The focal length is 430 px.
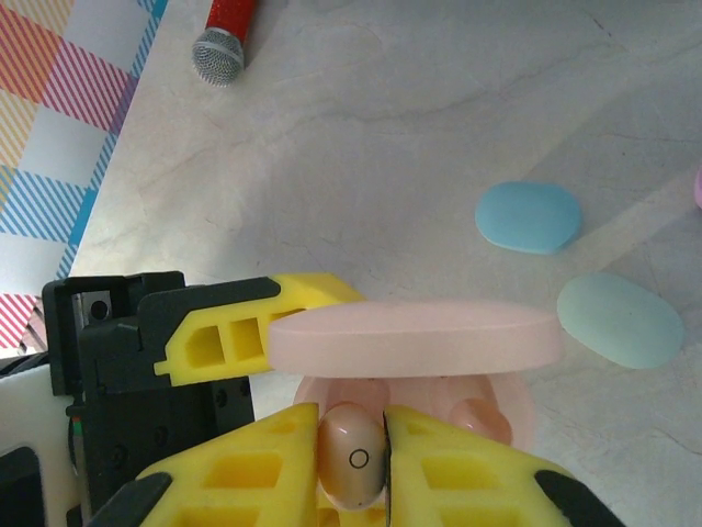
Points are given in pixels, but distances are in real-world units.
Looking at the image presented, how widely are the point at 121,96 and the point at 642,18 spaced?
2.014 feet

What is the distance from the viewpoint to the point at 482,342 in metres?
0.072

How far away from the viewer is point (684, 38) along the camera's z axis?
0.245 metres

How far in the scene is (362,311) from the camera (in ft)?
0.297

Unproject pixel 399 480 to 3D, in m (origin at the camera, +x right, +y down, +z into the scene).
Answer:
(0.008, 0.031, 0.062)

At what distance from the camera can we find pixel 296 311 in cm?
11.4

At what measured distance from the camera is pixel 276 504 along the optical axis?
56mm

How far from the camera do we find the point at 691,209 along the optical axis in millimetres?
232

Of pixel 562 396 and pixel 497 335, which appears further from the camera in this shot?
pixel 562 396

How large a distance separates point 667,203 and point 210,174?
1.295 feet

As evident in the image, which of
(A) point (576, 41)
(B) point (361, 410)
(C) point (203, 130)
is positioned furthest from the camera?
(C) point (203, 130)

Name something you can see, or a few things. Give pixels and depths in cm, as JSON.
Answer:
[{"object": "pink earbud", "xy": [353, 471], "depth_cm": 8.0}]

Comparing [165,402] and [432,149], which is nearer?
[165,402]

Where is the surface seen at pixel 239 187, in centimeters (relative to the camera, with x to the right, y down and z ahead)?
(-10.5, -7.7, 42.7)

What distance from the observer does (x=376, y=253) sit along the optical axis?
1.095ft

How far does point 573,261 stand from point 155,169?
457 mm

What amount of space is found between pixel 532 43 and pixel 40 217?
0.629 meters

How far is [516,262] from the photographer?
277 mm
